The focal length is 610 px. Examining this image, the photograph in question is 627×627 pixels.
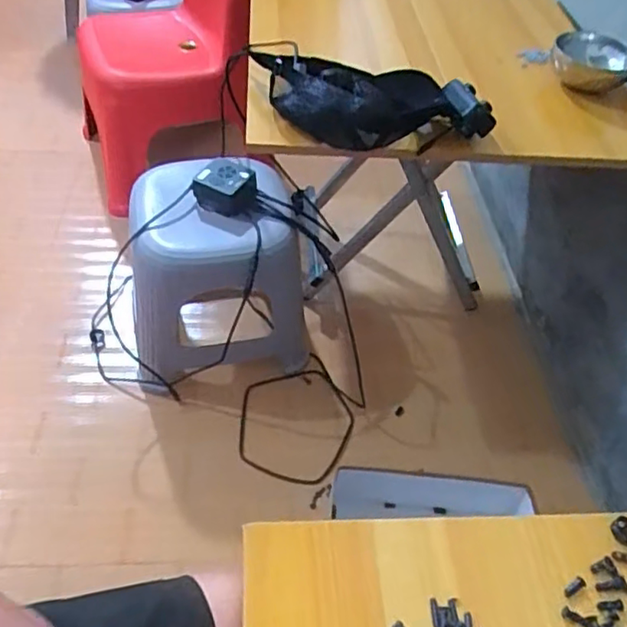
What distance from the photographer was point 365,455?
1045 mm

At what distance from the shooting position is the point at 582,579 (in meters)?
0.439

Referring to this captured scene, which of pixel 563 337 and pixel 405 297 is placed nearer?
pixel 563 337

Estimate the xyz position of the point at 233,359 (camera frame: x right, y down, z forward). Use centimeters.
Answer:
(-14.4, 8.0, 108.9)

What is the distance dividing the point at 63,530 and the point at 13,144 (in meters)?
1.181

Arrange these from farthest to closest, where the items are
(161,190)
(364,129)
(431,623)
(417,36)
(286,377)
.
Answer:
(417,36)
(286,377)
(161,190)
(364,129)
(431,623)

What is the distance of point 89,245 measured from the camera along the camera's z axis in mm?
1370

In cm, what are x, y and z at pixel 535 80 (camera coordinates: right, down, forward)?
(35.7, -37.6, 96.0)

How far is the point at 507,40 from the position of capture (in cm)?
122.9

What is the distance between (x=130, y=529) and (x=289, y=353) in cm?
38.9

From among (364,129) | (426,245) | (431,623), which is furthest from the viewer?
(426,245)

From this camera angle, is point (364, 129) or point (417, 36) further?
point (417, 36)

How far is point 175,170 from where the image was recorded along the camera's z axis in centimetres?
105.7

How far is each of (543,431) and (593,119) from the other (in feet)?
1.715

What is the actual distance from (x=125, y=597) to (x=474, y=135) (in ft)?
2.122

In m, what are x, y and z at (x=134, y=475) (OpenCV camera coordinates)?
(-0.290, 0.259, 1.001)

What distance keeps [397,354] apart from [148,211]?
538mm

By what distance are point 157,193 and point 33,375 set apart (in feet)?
1.397

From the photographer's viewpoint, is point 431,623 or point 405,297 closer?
point 431,623

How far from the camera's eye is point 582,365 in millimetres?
1100

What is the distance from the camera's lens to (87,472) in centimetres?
100.4

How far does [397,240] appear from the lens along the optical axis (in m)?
1.418

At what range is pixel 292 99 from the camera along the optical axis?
78.1cm
